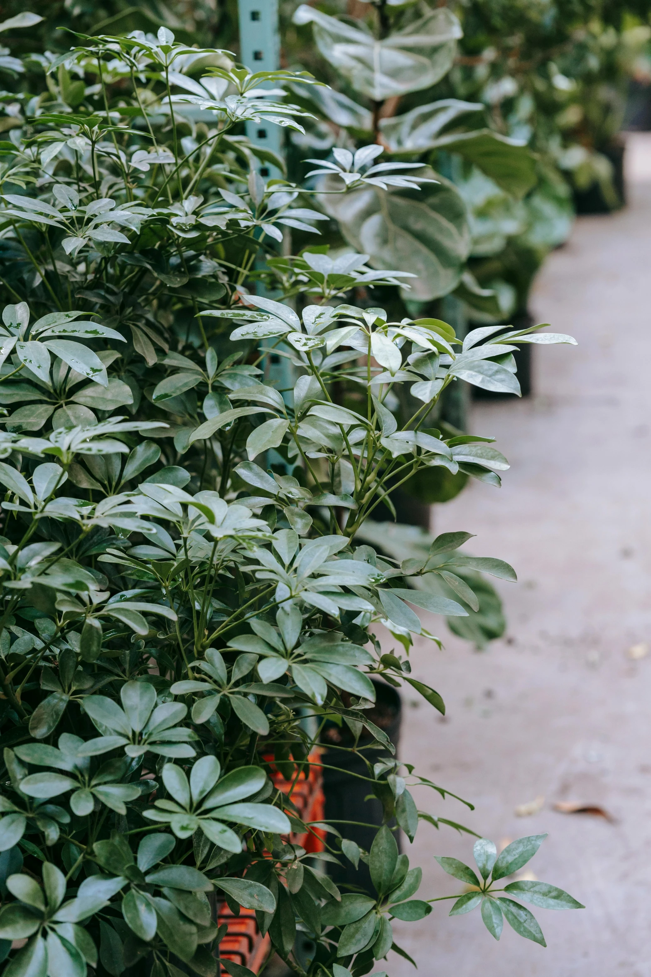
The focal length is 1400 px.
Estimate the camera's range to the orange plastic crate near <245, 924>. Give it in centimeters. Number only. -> 169
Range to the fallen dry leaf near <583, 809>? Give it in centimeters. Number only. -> 234
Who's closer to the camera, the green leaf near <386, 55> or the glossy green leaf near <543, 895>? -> glossy green leaf
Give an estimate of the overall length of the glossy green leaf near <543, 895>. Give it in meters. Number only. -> 0.08
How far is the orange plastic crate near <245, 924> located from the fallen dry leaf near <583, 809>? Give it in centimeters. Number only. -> 83
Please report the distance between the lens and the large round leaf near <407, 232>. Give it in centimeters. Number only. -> 206
